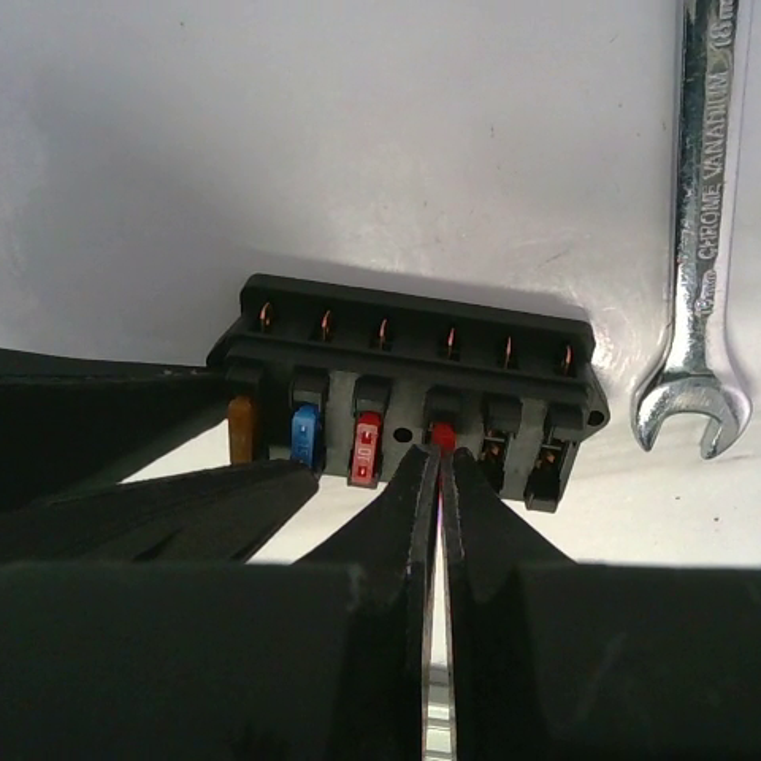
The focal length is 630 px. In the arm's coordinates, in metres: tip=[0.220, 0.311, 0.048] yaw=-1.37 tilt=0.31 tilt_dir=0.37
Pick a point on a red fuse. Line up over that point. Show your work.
Red fuse: at (363, 474)
Going straight down, the gripper lands at: (431, 435)
Offset right in the picture ≈ -0.018 m
Offset up in the picture ≈ -0.012 m
Picture right, in the arm's axes = (cos(yaw), sin(yaw)) = (cos(-1.37), sin(-1.37)) = (0.199, -0.980)
Picture up, in the arm's axes = (-sin(yaw), cos(yaw)) = (0.980, 0.199)
Move = offset right · picture right + offset up · picture up = -0.018 · (0.199, -0.980) + (-0.012) · (0.980, 0.199) = (-0.015, 0.015) m
Goal = tip + move = (0.220, 0.311) + (-0.015, 0.015) = (0.205, 0.326) m
Length of the move = √((-0.015)² + 0.015²) = 0.021 m
Already lined up (within 0.02 m)? 0.021 ≥ 0.02, so no
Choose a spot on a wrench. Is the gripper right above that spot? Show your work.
Wrench: at (692, 379)
Going straight down, the gripper lands at: (431, 435)
Offset right in the picture ≈ 0.072 m
Offset up in the picture ≈ 0.002 m
Picture right, in the arm's axes = (cos(yaw), sin(yaw)) = (cos(-1.37), sin(-1.37)) = (0.199, -0.980)
Picture up, in the arm's axes = (-sin(yaw), cos(yaw)) = (0.980, 0.199)
Move = offset right · picture right + offset up · picture up = 0.072 · (0.199, -0.980) + 0.002 · (0.980, 0.199) = (0.016, -0.070) m
Goal = tip + move = (0.220, 0.311) + (0.016, -0.070) = (0.236, 0.241) m
Length of the move = √(0.016² + (-0.070)²) = 0.072 m
Lined up (within 0.02 m)? 0.072 ≥ 0.02, so no
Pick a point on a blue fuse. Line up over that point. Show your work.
Blue fuse: at (308, 416)
Going straight down, the gripper lands at: (431, 435)
Offset right in the picture ≈ -0.030 m
Offset up in the picture ≈ 0.007 m
Picture right, in the arm's axes = (cos(yaw), sin(yaw)) = (cos(-1.37), sin(-1.37)) = (0.199, -0.980)
Picture up, in the arm's axes = (-sin(yaw), cos(yaw)) = (0.980, 0.199)
Move = offset right · picture right + offset up · picture up = -0.030 · (0.199, -0.980) + 0.007 · (0.980, 0.199) = (0.001, 0.031) m
Goal = tip + move = (0.220, 0.311) + (0.001, 0.031) = (0.221, 0.342) m
Length of the move = √(0.001² + 0.031²) = 0.031 m
Already lined up (within 0.02 m)? 0.031 ≥ 0.02, so no
